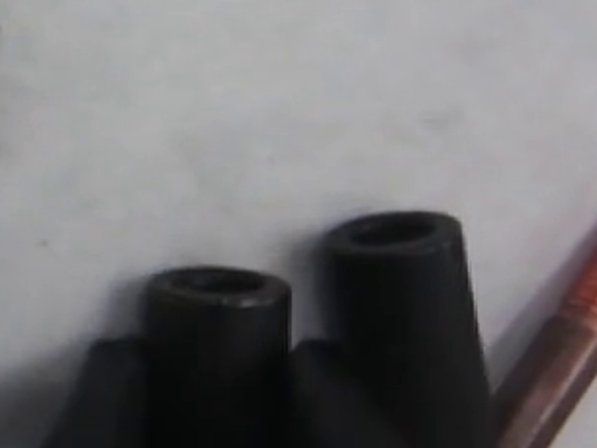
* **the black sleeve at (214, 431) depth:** 10.7cm
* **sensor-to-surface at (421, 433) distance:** 12.2cm
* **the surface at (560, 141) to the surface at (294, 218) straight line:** 4.4cm
